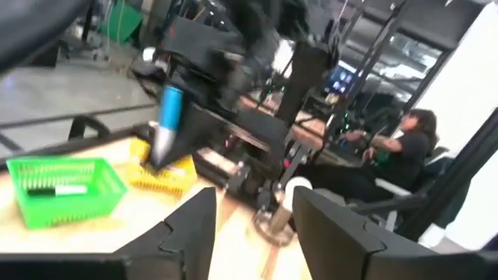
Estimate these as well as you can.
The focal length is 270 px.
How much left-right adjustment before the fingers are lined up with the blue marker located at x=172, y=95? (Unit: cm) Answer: left by 6.6 cm
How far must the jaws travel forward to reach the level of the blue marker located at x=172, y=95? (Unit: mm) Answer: about 158 mm
